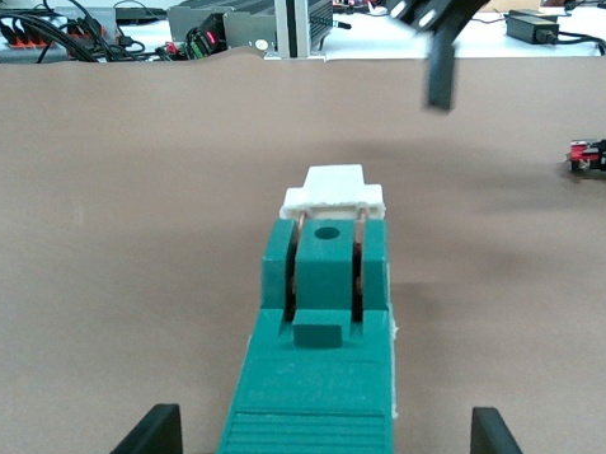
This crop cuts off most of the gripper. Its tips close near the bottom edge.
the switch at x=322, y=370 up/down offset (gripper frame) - Up by 3.1 cm
